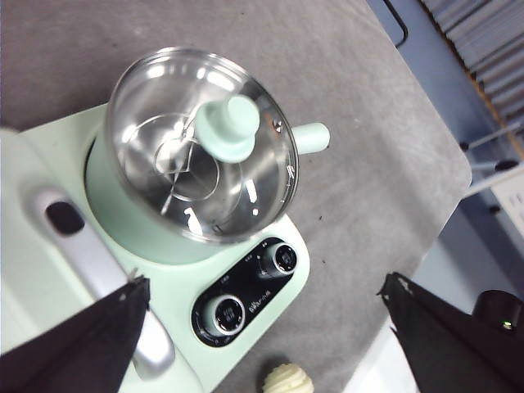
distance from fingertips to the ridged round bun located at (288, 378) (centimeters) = 30.4
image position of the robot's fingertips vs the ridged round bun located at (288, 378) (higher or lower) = higher
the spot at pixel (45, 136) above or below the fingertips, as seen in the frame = above
